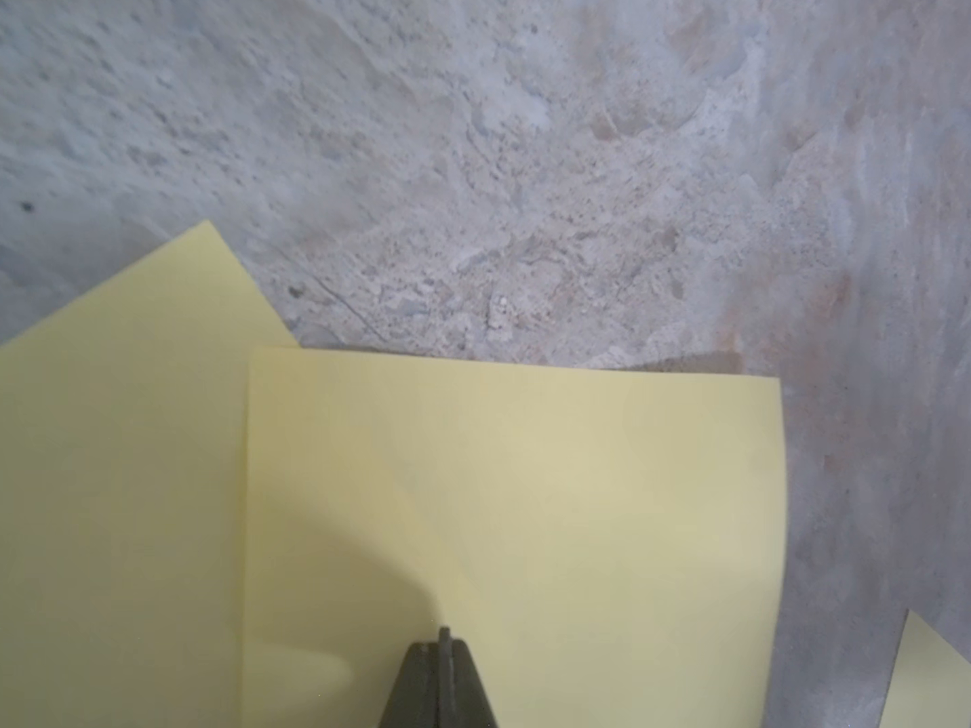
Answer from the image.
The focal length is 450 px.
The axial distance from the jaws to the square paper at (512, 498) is 0.016 m.
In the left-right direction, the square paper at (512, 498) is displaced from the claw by 0.016 m right.
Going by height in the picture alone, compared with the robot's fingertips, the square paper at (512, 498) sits higher.
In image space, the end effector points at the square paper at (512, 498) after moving up.
